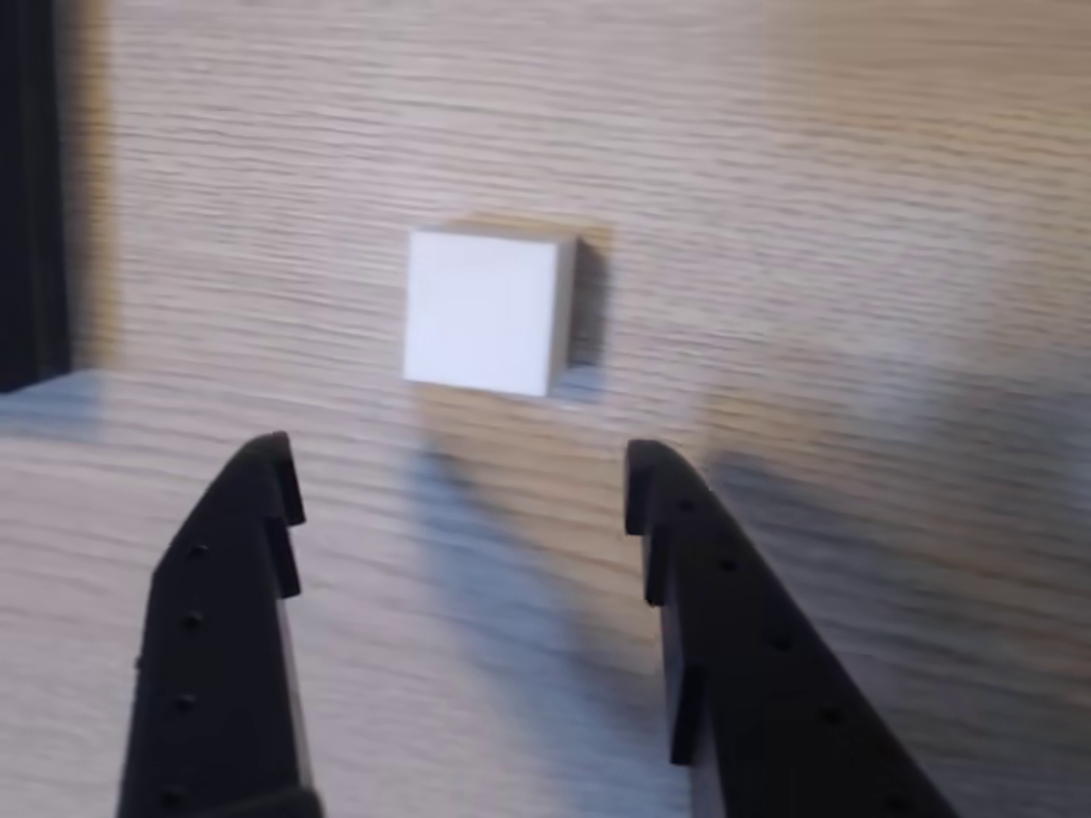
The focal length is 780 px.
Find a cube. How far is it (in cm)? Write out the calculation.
Location: (490, 290)
Edges: (408, 303), (568, 316)
Span in the image = sqrt((568 - 408)^2 + (316 - 303)^2) = 161 px
Physical span: about 2.8 cm
Distance = focal length * physical span / span in the image = 780 * 2.8 / 161 = 13.6 cm
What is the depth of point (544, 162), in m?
0.143
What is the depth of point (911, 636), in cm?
14.5
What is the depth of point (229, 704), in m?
0.070
